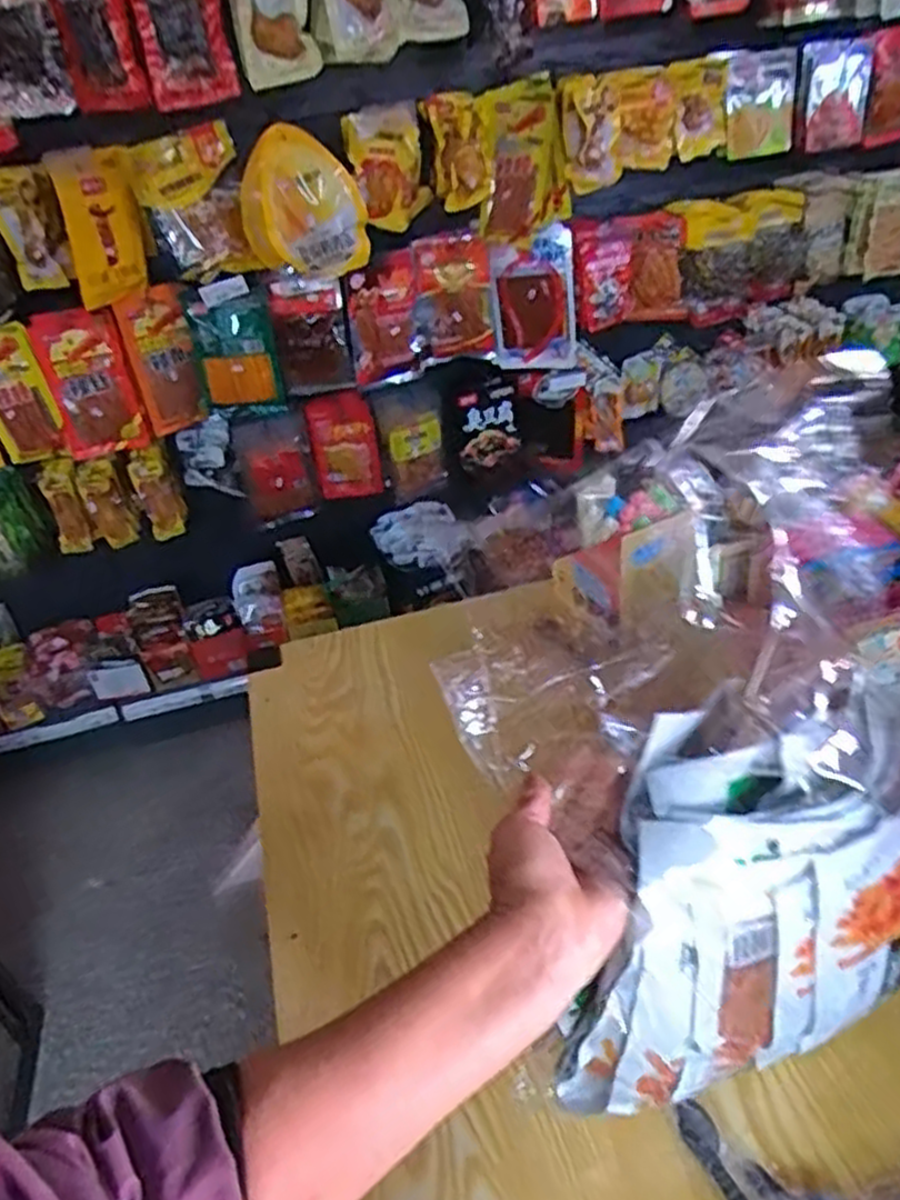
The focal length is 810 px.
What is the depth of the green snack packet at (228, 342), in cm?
171.7
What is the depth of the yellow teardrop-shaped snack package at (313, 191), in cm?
164.7
